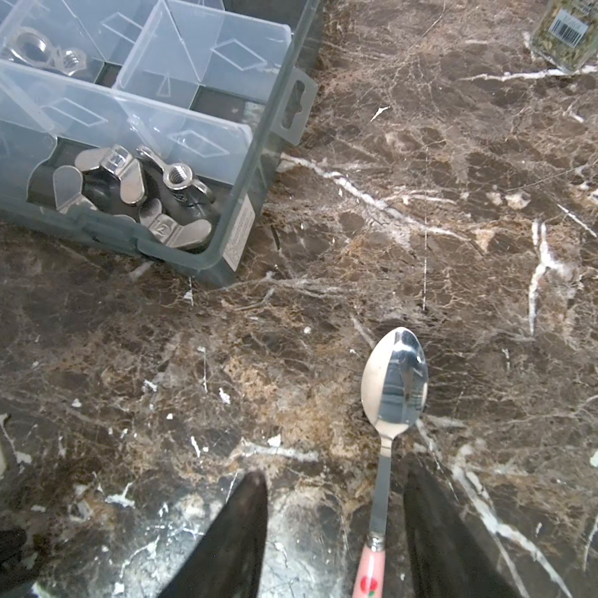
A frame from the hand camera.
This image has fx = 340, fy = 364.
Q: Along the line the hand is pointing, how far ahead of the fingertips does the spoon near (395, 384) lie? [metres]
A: around 0.072 meters
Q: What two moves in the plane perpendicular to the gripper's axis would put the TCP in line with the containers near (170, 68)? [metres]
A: left: 0.098 meters, up: 0.111 meters
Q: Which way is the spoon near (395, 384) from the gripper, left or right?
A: right
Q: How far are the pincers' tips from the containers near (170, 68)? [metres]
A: around 0.233 meters
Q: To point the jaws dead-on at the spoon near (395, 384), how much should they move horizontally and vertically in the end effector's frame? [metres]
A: right: 0.031 meters, down: 0.027 meters
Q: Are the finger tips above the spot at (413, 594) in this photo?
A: yes
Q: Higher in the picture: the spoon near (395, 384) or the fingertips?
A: the spoon near (395, 384)
